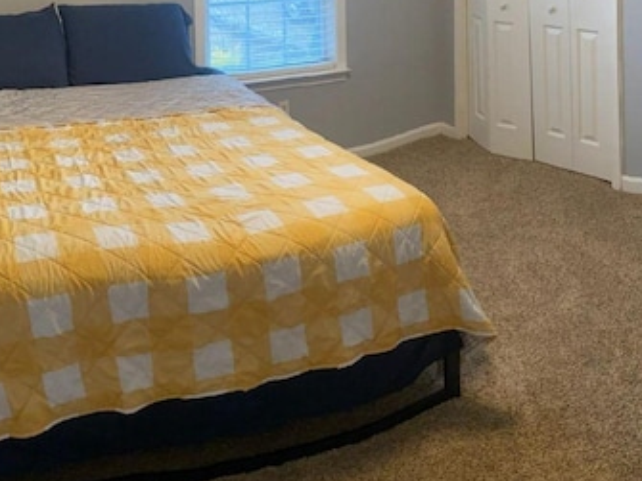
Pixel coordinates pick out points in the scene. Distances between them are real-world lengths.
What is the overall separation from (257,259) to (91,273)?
383mm

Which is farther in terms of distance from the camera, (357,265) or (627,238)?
(627,238)

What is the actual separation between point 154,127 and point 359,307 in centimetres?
130

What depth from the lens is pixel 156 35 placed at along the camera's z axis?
169 inches

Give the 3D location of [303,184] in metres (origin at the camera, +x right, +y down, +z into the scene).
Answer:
(-0.05, -0.15, 2.79)

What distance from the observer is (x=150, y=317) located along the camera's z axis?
2.38 meters

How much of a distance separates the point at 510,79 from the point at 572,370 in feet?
7.96

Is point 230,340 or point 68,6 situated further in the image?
point 68,6

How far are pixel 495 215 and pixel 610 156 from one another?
0.72m

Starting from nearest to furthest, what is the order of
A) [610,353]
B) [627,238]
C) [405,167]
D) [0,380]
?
[0,380]
[610,353]
[627,238]
[405,167]

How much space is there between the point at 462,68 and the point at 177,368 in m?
3.41

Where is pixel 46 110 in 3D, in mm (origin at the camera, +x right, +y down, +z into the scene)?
(-999, -478, 3755)

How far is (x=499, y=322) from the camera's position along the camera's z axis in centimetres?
327

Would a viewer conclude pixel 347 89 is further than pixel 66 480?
Yes

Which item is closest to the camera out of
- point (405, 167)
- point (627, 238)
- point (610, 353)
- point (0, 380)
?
point (0, 380)

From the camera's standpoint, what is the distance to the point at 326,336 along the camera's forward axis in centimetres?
253

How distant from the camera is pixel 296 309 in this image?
2.49 m

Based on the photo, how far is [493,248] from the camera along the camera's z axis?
3.89 m

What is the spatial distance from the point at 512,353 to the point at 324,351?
30.7 inches

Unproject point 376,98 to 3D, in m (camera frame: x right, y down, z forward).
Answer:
(0.29, -0.75, 5.29)

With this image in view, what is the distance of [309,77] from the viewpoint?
503 cm

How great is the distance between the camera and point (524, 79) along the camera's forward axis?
4939mm

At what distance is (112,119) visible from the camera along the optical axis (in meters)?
3.62
